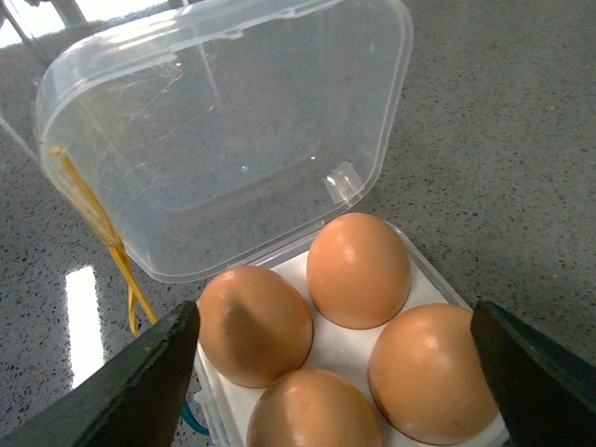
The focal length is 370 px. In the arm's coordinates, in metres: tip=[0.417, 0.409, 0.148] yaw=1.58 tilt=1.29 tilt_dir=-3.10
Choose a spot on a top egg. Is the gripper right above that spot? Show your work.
Top egg: at (358, 263)
Going straight down, the gripper lands at: (334, 374)
Gap right in the image ~ 0.011 m
Gap up in the image ~ 0.028 m
Image right, in the arm's axes = (cos(yaw), sin(yaw)) = (cos(1.58), sin(1.58)) = (-0.009, 1.000)
Image up, in the arm's axes = (-sin(yaw), cos(yaw)) = (-1.000, -0.009)
Move = gap right * image right + gap up * image up = 0.011 * (-0.009, 1.000) + 0.028 * (-1.000, -0.009) = (-0.028, 0.011) m
Goal = tip + move = (0.417, 0.409) + (-0.028, 0.011) = (0.389, 0.420) m
Distance to move = sqrt((-0.028)**2 + 0.011**2) = 0.030 m
Lined up (within 0.02 m)? 0.030 >= 0.02, so no
